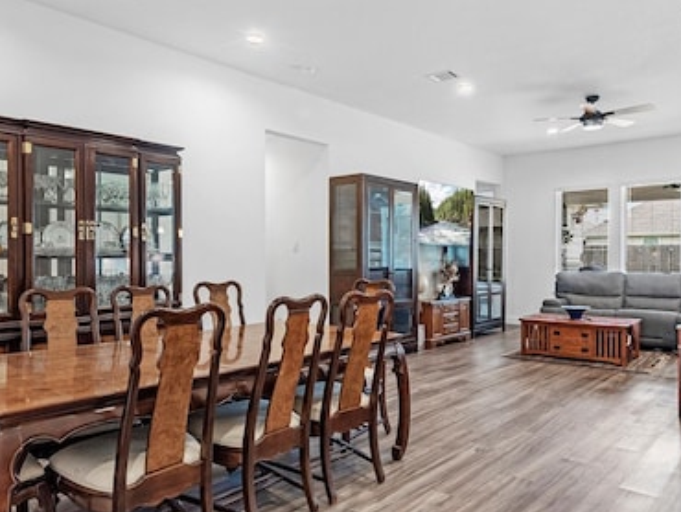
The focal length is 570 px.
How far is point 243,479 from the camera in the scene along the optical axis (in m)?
2.58

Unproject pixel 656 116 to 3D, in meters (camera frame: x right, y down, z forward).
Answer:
(4.13, -1.82, 7.22)

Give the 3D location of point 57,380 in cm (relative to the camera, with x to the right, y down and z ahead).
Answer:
(-113, 50, 237)

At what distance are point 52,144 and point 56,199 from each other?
38cm

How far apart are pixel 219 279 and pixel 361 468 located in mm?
2642

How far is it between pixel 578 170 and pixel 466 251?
265 centimetres

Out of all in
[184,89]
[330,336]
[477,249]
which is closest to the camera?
[330,336]

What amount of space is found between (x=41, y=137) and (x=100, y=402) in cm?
249

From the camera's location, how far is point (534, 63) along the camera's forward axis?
5.29 metres

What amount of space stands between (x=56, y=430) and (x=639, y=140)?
9.09m

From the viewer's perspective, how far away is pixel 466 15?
13.9 ft

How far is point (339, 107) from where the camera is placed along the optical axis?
687cm

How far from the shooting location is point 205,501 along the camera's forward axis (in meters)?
2.41

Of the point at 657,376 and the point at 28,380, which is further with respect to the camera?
the point at 657,376

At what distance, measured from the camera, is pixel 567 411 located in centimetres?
450

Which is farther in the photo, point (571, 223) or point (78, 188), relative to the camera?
point (571, 223)

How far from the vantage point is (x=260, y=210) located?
5.85m

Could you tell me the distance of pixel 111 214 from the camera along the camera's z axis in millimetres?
4348

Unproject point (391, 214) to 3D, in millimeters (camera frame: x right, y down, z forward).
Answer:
(640, -519, 7047)

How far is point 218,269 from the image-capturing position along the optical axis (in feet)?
17.9

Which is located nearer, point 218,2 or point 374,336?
point 374,336

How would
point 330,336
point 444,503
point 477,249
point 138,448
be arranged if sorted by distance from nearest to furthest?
point 138,448 < point 444,503 < point 330,336 < point 477,249

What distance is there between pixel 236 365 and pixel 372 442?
3.22 feet
